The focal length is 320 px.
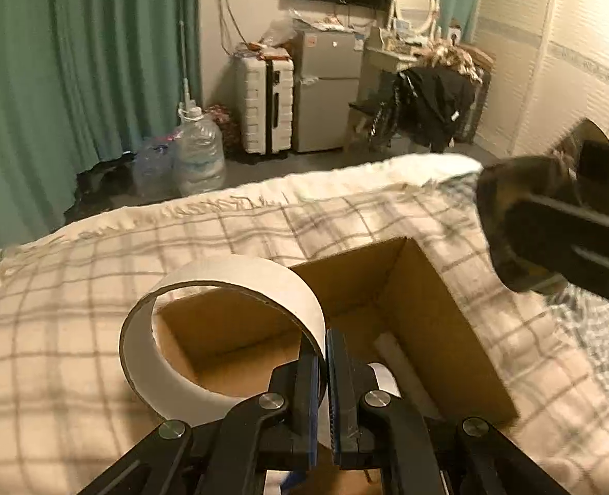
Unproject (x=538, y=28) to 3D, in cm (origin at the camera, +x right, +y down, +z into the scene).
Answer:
(172.3, -167.7, 145.6)

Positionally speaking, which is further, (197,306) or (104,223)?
(104,223)

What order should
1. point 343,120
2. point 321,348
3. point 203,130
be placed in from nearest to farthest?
point 321,348 → point 203,130 → point 343,120

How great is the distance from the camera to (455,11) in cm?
185.1

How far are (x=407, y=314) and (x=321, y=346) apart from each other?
215mm

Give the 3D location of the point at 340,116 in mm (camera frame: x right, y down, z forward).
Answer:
(223, -831, 1893)

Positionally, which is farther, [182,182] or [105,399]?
[182,182]

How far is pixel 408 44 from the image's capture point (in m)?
1.82

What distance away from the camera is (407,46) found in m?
1.81

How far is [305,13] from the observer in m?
1.67

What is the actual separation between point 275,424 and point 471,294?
30.7 cm

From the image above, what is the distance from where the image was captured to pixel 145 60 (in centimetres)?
155.8

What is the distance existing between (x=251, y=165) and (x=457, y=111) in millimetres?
1196

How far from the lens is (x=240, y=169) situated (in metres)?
1.82

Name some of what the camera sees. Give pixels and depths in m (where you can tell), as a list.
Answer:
- open cardboard box (439, 316): 0.246 m
- plaid blanket (72, 316): 0.252 m
- white tape roll (186, 372)

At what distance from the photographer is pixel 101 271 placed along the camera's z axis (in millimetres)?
312

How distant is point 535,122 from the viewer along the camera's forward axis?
1.81m

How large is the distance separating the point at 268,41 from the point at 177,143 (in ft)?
2.88
